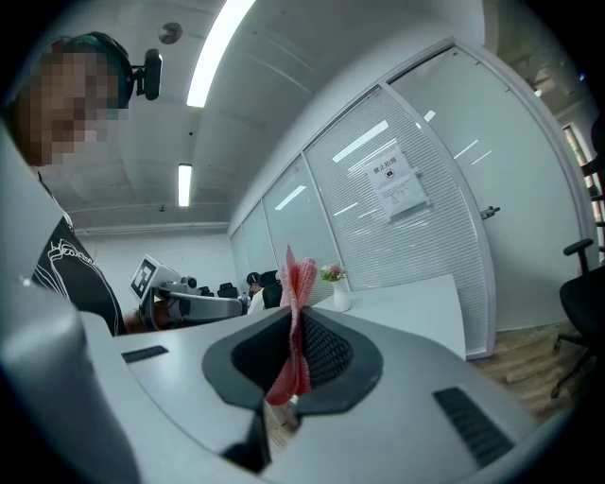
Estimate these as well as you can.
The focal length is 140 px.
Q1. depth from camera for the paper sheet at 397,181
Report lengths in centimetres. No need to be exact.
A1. 95 cm.

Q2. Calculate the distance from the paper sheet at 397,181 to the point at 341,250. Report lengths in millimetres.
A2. 809 mm.

